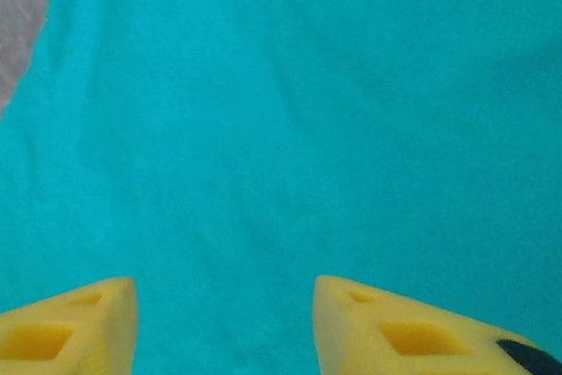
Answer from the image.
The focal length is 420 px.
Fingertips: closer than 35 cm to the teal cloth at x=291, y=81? yes
